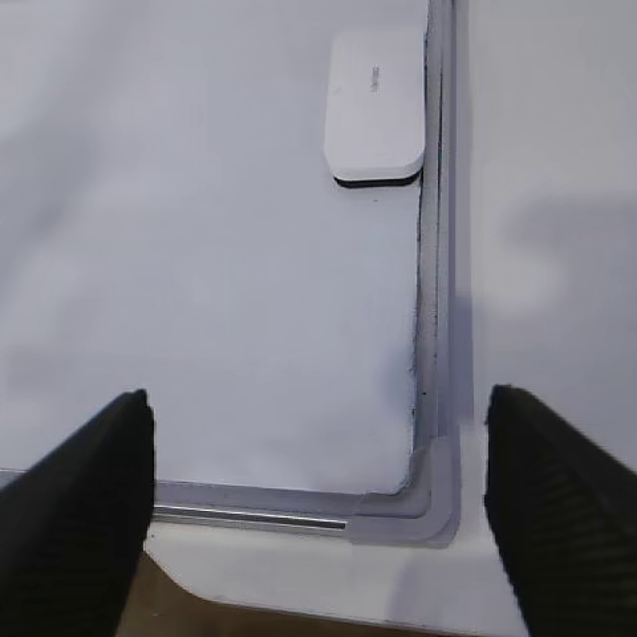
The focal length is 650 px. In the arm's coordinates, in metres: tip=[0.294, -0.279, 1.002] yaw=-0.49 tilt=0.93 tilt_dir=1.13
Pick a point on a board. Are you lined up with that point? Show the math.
Board: at (267, 425)
Going straight down, the gripper lands at: (341, 563)
Error right in the picture: about -0.037 m
Error up in the picture: about 0.067 m
Picture right, in the arm's axes = (cos(yaw), sin(yaw)) = (cos(-0.49), sin(-0.49)) = (0.882, -0.471)
Picture up, in the arm's axes = (-sin(yaw), cos(yaw)) = (0.471, 0.882)
Move = error right * picture right + error up * picture up = -0.037 * (0.882, -0.471) + 0.067 * (0.471, 0.882) = (-0.001, 0.077) m
New position = tip + move = (0.294, -0.279) + (-0.001, 0.077) = (0.293, -0.202) m
Length of the move = sqrt((-0.001)^2 + 0.077^2) = 0.077 m
Lined up (within 0.02 m)? 0.077 >= 0.02, so no
